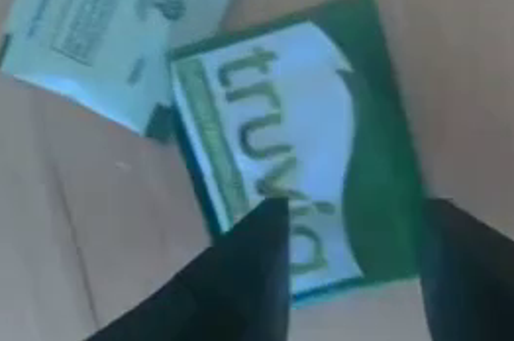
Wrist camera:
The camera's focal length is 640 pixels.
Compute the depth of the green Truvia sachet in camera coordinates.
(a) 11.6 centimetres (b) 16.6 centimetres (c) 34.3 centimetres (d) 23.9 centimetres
(a) 11.6 centimetres
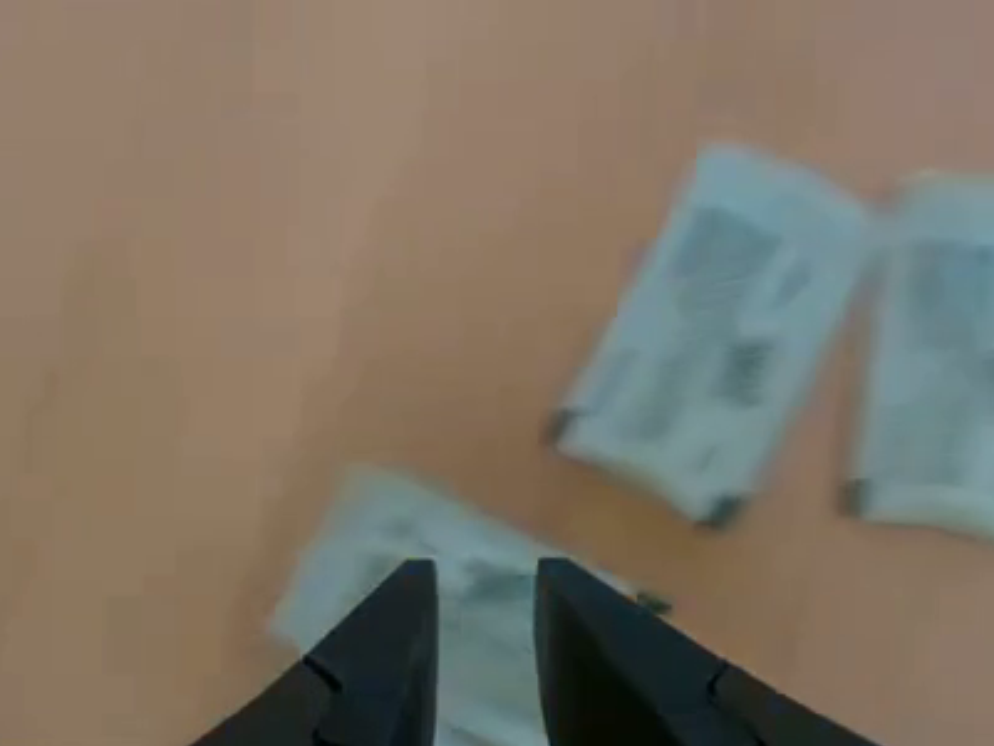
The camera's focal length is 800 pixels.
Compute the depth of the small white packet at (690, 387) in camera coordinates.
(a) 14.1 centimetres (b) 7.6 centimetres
(a) 14.1 centimetres
